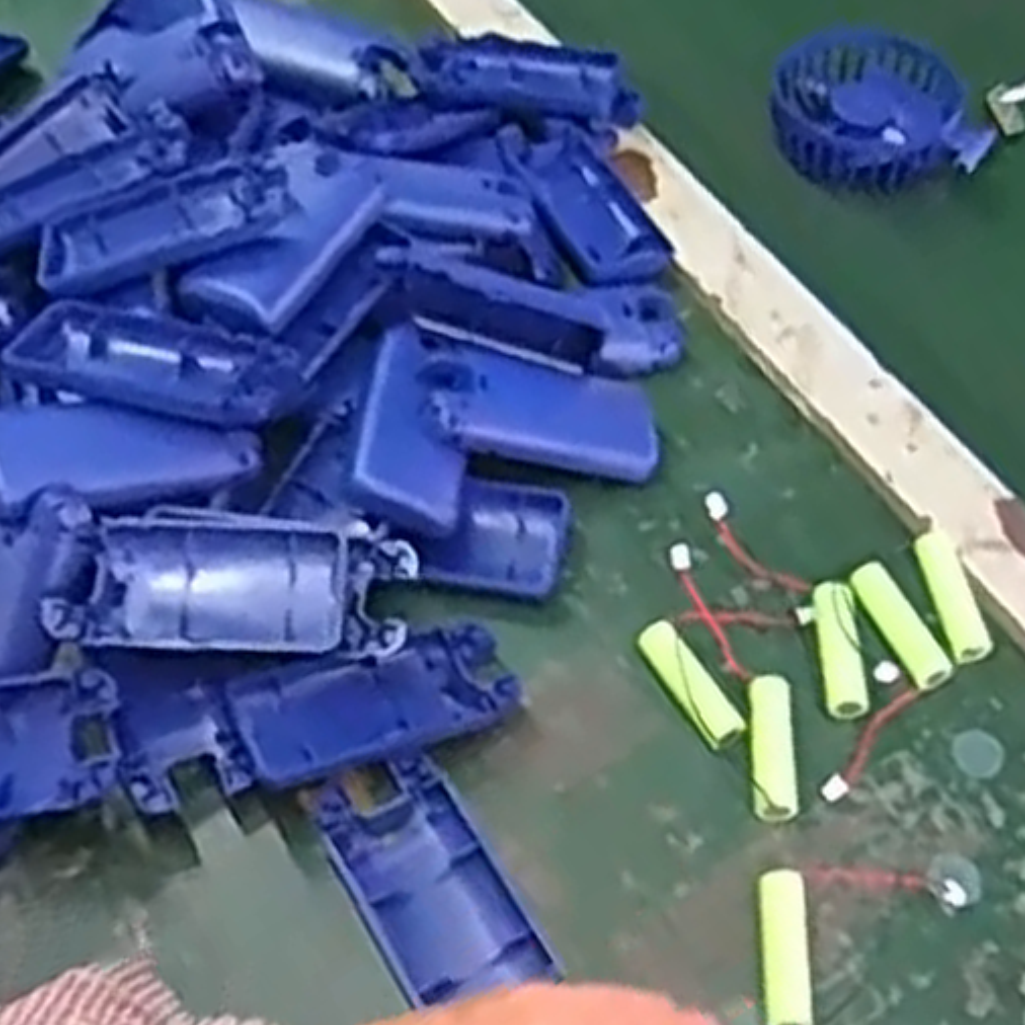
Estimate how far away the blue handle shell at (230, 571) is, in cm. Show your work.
Endpoints: (40, 614), (404, 623)
Actual span ≈ 12.4 cm
Apparent span = sqrt((404 - 40)^2 + (623 - 614)^2) = 364 px
Focal length ≈ 1550 px
Depth = focal length * actual span / apparent span = 1550 * 12.4 / 364 = 52.8 cm
